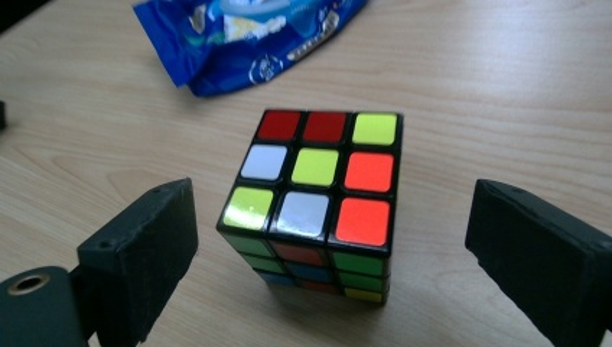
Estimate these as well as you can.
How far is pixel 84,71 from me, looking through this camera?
around 11.7 inches
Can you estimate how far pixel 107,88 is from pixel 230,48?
around 5.0 inches
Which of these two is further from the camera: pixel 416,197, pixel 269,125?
pixel 416,197
